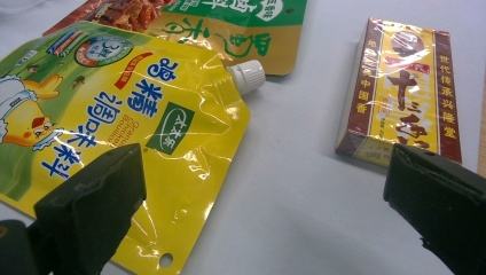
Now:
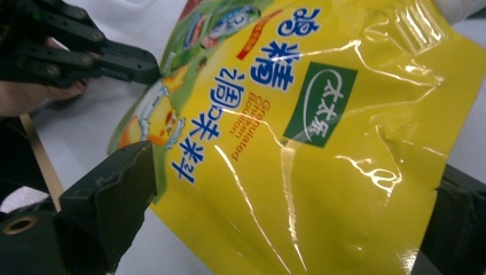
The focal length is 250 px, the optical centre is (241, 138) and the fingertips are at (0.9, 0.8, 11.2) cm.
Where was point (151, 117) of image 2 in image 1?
[9, 117]
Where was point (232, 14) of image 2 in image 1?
[107, 38]
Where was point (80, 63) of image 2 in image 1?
out of view
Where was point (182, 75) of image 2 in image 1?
[55, 85]
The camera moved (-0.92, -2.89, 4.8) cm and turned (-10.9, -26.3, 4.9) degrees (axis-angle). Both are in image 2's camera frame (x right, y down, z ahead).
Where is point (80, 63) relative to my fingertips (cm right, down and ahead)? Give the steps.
In image 1: out of view, so can't triangulate
Depth ≈ 17.3 cm
Right of the camera ≈ -11.3 cm
Down from the camera ≈ -5.2 cm
From the fingertips = (right, down, depth) - fingertips = (-11.3, -5.2, 17.3) - (0.9, 0.8, 11.2) = (-12.2, -6.0, 6.1) cm
Between the fingers? no
